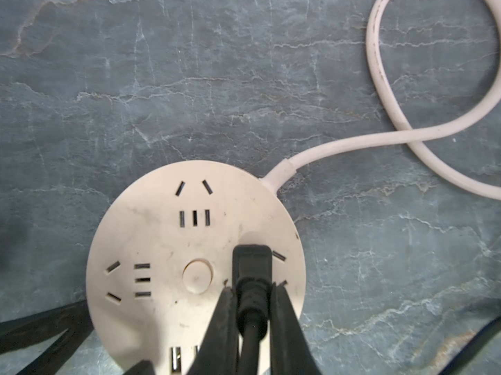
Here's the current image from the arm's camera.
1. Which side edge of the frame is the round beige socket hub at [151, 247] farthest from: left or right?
Right.
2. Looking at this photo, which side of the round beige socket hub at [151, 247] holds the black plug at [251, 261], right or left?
Right.
